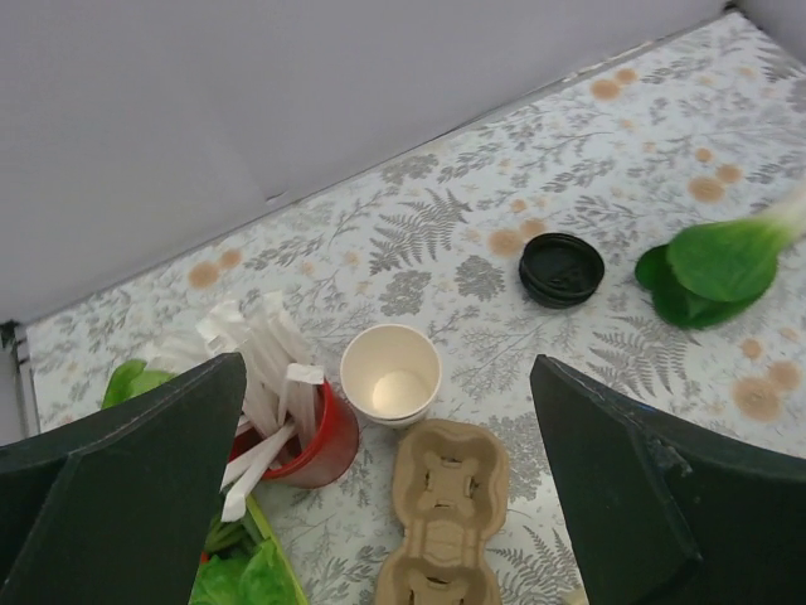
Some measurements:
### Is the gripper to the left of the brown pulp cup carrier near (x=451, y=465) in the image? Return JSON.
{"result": true}

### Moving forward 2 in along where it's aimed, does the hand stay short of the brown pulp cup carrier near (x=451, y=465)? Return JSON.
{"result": true}

